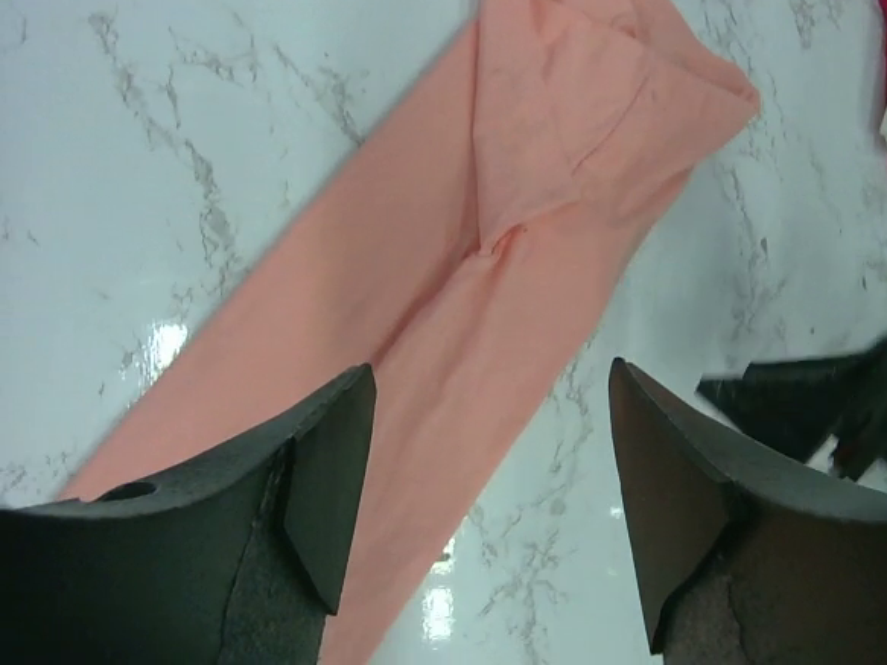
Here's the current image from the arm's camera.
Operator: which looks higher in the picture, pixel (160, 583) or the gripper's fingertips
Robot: the gripper's fingertips
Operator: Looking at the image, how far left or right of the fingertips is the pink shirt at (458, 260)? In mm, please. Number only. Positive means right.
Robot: -24
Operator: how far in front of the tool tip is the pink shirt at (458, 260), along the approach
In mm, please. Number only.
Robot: 211
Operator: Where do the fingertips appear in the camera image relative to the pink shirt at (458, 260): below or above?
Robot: below
